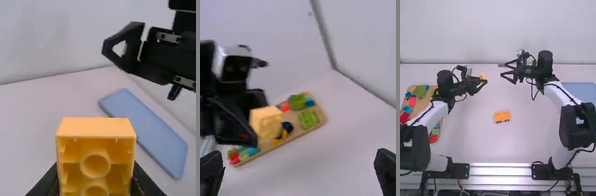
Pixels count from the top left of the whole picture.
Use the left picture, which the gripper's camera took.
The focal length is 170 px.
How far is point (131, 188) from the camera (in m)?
0.073
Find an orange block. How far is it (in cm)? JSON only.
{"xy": [97, 127], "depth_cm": 7.8}
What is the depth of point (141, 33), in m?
0.214
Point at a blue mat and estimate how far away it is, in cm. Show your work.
Location: (147, 130)
Opposite edges: (111, 93), (184, 165)
Size in pixels = √((184 − 111)² + (165 − 93)²) = 103 px
Physical size ≈ 38.9 cm
Depth = focal length × physical size / size in pixels = 170 × 38.9 / 103 = 64.2 cm
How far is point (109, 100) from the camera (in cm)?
67.0
